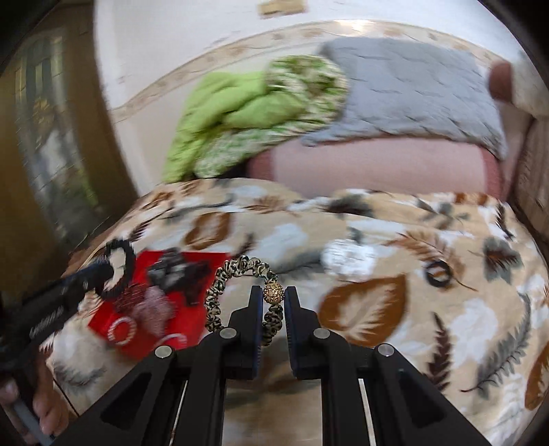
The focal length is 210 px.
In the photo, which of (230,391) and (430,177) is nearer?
(230,391)

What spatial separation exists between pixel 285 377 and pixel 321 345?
0.183 m

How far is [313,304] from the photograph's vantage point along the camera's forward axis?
0.295 meters

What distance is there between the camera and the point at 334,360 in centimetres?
6.3

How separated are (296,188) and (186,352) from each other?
1.706 feet

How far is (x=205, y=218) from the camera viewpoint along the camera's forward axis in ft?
1.635

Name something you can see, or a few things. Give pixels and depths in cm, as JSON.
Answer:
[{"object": "gold bead", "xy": [273, 291], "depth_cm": 12.4}, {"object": "leaf-print blanket", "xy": [377, 240], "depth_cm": 36.8}, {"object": "leopard-print scrunchie", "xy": [240, 291], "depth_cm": 34.7}]

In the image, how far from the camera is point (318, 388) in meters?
0.189

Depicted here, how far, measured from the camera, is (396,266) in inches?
12.27

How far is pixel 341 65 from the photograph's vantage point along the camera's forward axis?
0.417 meters

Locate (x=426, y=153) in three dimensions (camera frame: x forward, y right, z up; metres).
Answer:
(0.402, 0.404, 0.218)

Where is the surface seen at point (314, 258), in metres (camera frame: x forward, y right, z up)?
(0.367, 0.078, -0.037)

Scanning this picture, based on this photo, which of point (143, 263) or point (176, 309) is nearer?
point (176, 309)

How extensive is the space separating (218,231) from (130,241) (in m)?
0.328

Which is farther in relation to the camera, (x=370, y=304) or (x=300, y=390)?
(x=370, y=304)

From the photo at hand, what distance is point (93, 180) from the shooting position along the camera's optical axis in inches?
31.78

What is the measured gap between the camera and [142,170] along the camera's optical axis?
1.084 meters

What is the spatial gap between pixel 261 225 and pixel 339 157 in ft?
0.868
